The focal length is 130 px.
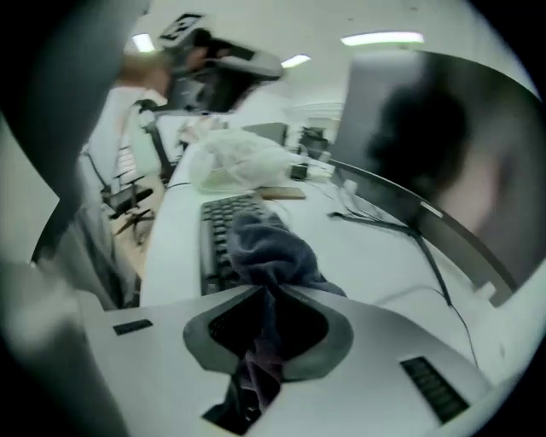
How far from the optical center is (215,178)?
33.0 centimetres

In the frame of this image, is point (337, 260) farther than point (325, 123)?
No

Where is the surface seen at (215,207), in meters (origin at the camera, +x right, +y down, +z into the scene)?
(-0.117, -0.023, 0.247)

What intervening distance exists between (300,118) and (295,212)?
475.7cm

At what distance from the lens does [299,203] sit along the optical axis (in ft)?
1.13

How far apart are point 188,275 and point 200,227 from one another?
0.277 ft

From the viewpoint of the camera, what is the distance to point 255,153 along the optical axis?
35.4 centimetres

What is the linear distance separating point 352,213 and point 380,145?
0.19 metres

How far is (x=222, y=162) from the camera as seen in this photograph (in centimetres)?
32.5

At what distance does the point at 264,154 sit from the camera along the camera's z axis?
363 millimetres

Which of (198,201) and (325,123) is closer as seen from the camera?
(198,201)

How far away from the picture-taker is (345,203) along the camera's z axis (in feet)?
1.24

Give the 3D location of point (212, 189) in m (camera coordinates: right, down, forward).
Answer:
(-0.169, -0.085, 0.336)

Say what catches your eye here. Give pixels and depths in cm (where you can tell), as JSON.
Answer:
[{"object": "cloth", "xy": [270, 247]}, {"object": "keyboard", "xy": [217, 231], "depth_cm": 19.0}]

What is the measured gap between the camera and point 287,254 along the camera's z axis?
4.32 inches

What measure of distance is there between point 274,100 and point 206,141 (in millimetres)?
4774

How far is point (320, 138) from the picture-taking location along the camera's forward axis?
57.25 inches

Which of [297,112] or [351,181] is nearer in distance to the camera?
[351,181]
